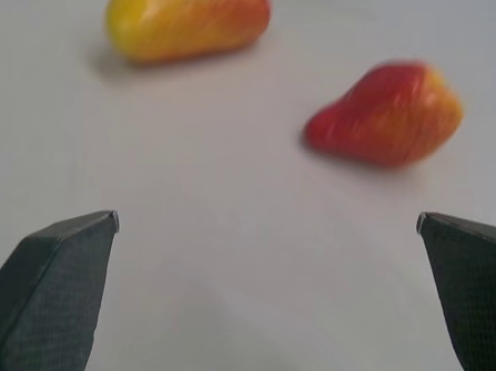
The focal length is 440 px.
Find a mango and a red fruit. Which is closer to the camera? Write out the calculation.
Mango: pixel (189, 14), depth ≈ 23.6 cm
Red fruit: pixel (387, 113), depth ≈ 21.3 cm
Depths: 21.3 < 23.6
Answer: red fruit
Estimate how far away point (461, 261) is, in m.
0.084
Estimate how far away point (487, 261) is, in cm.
7.4
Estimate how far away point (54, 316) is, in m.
0.067
